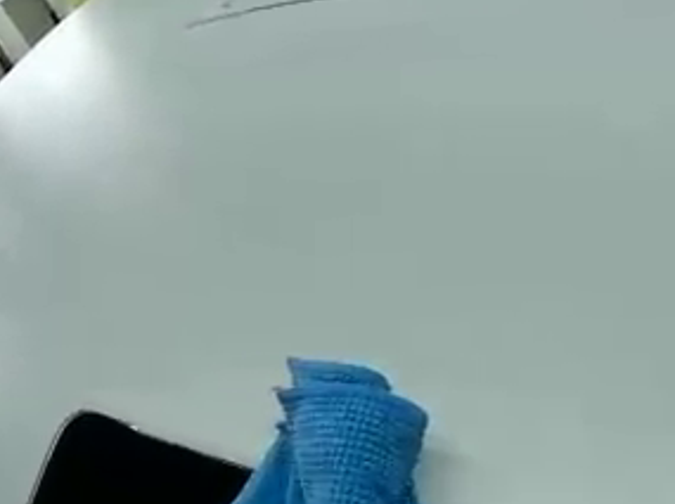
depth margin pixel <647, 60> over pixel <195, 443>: 3 inches
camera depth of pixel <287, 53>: 12 inches
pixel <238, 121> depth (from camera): 11 inches
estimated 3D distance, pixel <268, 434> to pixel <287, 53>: 10 inches
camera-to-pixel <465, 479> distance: 5 inches
